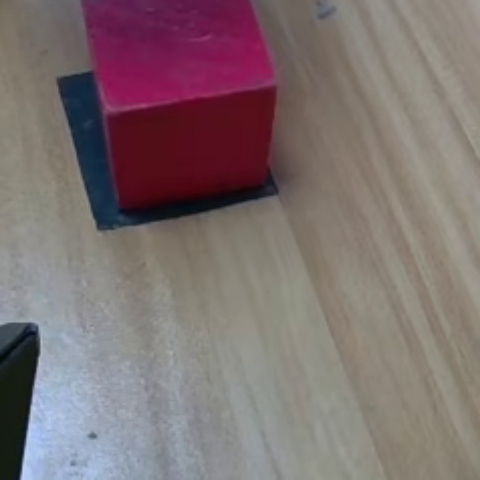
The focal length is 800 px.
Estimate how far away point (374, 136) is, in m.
0.225
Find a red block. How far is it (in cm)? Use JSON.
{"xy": [178, 45], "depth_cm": 18.8}
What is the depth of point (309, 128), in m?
0.226
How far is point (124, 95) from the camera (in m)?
0.181
